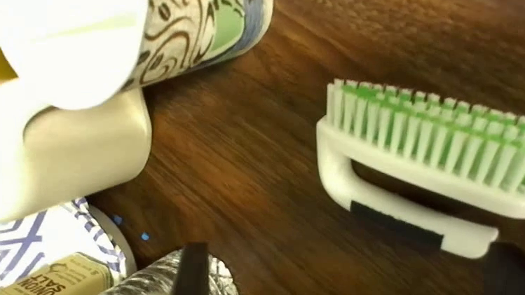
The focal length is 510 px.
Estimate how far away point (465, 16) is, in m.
0.229
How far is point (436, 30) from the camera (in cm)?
23.7
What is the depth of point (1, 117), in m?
0.264
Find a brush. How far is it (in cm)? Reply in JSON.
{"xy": [477, 153], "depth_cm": 20.6}
